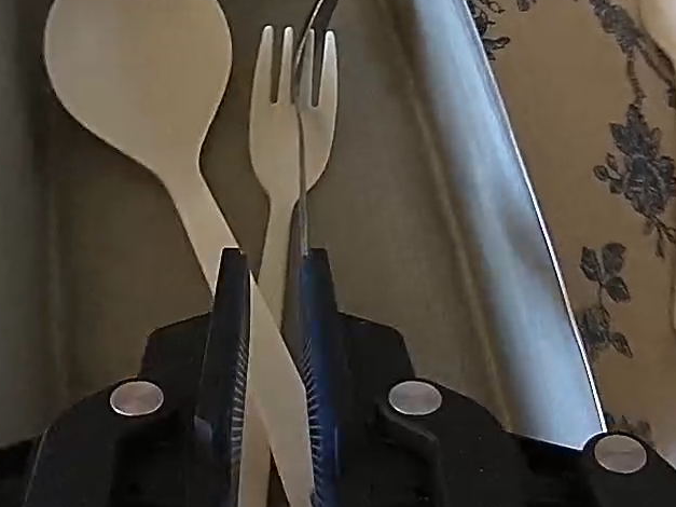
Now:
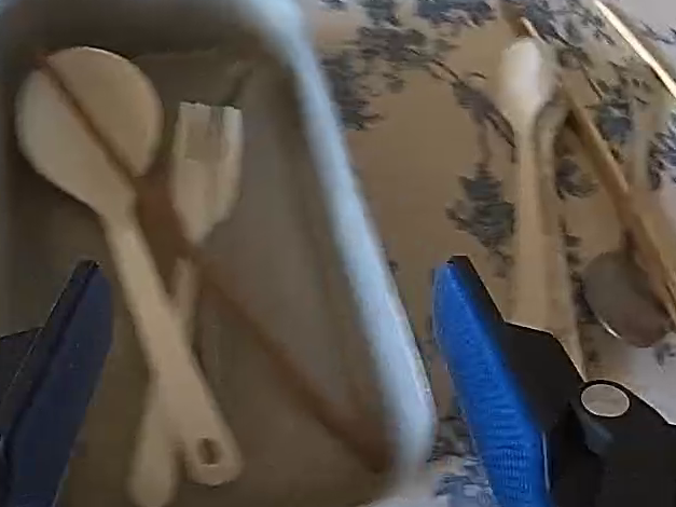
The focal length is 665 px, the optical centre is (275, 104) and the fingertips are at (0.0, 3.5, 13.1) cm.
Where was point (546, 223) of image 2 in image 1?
out of view
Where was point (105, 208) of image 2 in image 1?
[165, 170]
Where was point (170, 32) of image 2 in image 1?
out of view
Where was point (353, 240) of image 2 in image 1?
[496, 206]
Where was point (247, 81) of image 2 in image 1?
out of view
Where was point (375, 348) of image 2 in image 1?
[521, 359]
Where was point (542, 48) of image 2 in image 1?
out of view
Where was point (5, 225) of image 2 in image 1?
[26, 194]
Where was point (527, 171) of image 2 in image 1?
out of view
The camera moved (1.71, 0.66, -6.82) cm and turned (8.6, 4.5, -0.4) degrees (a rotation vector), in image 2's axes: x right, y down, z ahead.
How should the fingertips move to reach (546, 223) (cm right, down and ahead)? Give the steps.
Same point in image 1: out of view, so can't triangulate
Estimated depth ≈ 25.6 cm
Right of the camera ≈ 11.2 cm
Down from the camera ≈ 4.9 cm
From the fingertips = (right, down, depth) − fingertips = (11.2, 4.9, 25.6) − (0.0, 3.5, 13.1) = (11.2, 1.4, 12.5) cm
Between the fingers? no
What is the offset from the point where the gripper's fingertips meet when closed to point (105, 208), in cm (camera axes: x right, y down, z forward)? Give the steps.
Same point in image 1: (165, 170)
Lens distortion: small
With the camera's turn undone = (165, 170) rotated by (-8.6, -4.5, 0.4) degrees = (106, 274)
Disparity in y = 274 − 208 = 66 px
Pixels from centre = 274 − 104 = 170 px
Depth = (focal length × move down − pixels from centre × move ahead) / disparity = (665 × 0.66 − 170 × (-6.82)) / 66 = (438.9 − (-1159.4)) / 66 = 1598.3 / 66 = 24.2 cm
Right of the camera ≈ -6.4 cm
Down from the camera ≈ 3.9 cm
From the fingertips = (right, down, depth) − fingertips = (-6.4, 3.9, 24.2) − (0.0, 3.5, 13.1) = (-6.4, 0.4, 11.1) cm
Between the fingers? no
